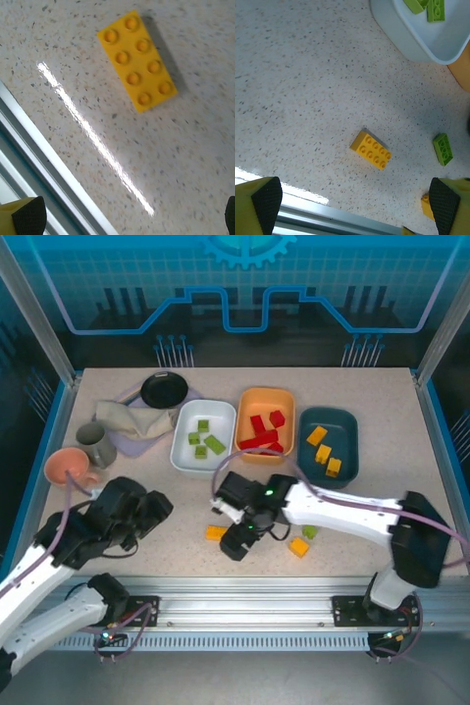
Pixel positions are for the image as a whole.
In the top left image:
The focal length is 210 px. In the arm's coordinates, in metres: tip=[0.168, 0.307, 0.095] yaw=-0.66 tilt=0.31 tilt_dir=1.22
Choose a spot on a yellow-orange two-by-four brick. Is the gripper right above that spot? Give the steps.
Yellow-orange two-by-four brick: at (137, 61)
Going straight down, the gripper lands at: (144, 154)
Offset right in the picture ≈ -0.004 m
Offset up in the picture ≈ 0.073 m
Picture right, in the arm's axes = (cos(yaw), sin(yaw)) = (cos(-0.66), sin(-0.66)) = (0.790, -0.613)
Picture up, in the arm's axes = (-sin(yaw), cos(yaw)) = (0.613, 0.790)
Move = offset right × picture right + offset up × picture up = -0.004 × (0.790, -0.613) + 0.073 × (0.613, 0.790) = (0.042, 0.060) m
Goal = tip + move = (0.168, 0.307) + (0.042, 0.060) = (0.210, 0.367) m
Length of the move = √(0.042² + 0.060²) = 0.073 m
Lined up (within 0.02 m)? 0.073 ≥ 0.02, so no
